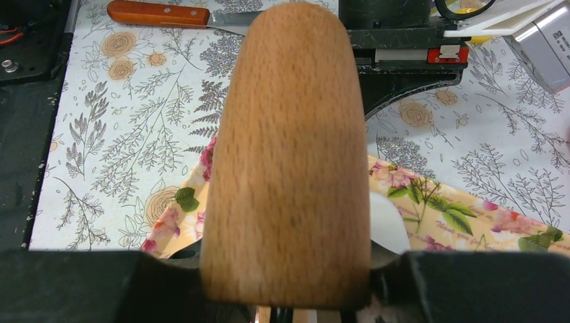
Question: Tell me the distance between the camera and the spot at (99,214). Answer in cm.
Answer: roughly 24 centimetres

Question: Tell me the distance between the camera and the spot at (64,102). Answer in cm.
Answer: roughly 30 centimetres

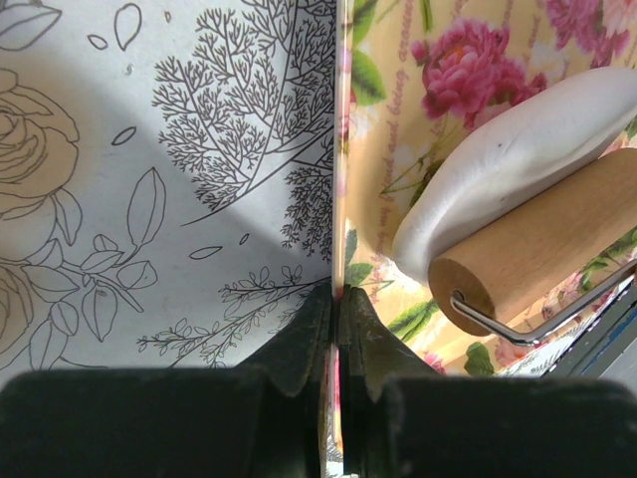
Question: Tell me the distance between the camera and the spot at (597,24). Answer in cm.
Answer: roughly 15 centimetres

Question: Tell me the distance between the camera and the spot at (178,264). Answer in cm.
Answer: roughly 12 centimetres

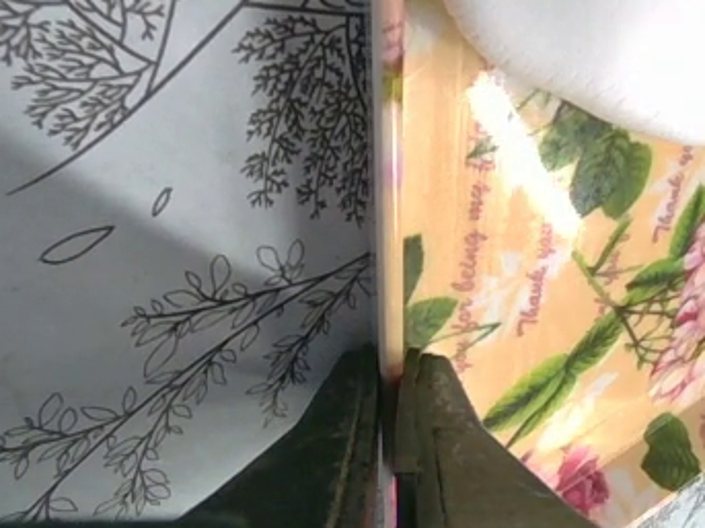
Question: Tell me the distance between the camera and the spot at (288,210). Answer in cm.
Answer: roughly 12 centimetres

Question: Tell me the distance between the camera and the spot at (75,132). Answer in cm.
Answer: roughly 10 centimetres

